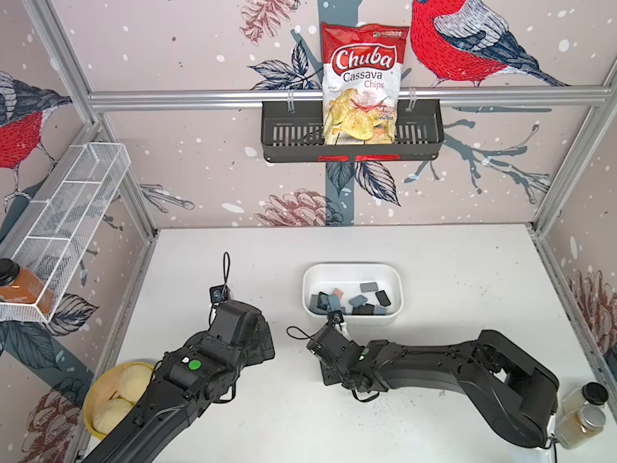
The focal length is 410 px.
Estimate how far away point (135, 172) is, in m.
1.14
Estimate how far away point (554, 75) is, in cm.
94.4
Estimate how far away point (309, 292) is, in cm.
106.9
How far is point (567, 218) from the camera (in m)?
1.17
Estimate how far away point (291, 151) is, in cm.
94.1
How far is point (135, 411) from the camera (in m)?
0.49
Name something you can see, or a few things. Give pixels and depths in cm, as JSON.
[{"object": "Chuba cassava chips bag", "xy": [361, 98], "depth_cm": 86.7}]
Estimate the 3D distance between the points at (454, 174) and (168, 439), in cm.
99.1
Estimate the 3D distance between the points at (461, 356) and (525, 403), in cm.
9.2
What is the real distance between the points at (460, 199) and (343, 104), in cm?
53.5
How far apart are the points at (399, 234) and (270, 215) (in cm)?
39.7
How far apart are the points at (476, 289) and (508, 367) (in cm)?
55.4
